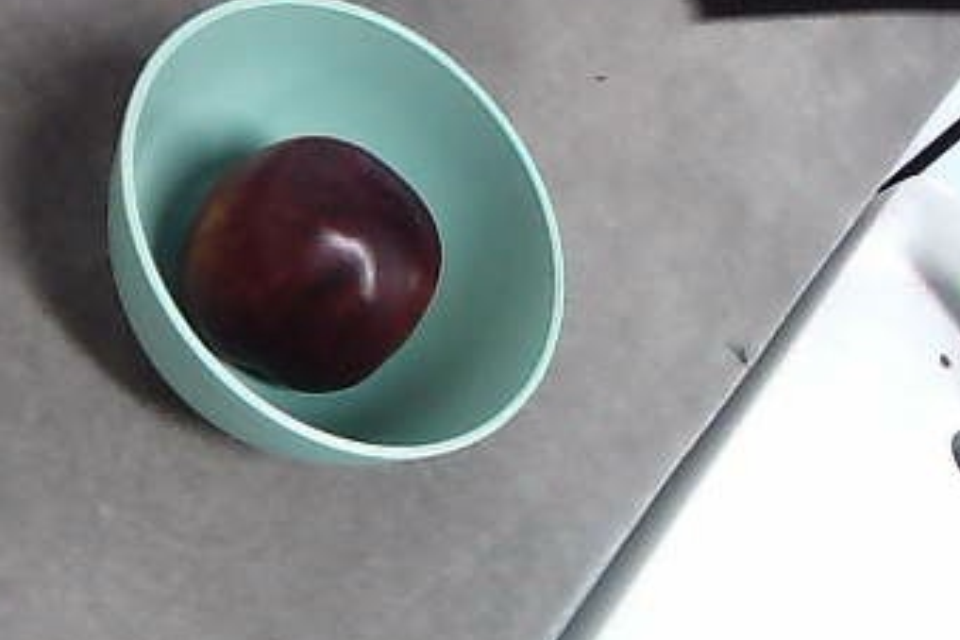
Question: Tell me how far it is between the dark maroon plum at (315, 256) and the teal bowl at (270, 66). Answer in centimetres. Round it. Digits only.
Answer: 6

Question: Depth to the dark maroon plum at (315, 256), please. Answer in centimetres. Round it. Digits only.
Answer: 30

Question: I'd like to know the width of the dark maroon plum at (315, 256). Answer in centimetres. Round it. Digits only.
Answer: 6

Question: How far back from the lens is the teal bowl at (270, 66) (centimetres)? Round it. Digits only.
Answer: 33

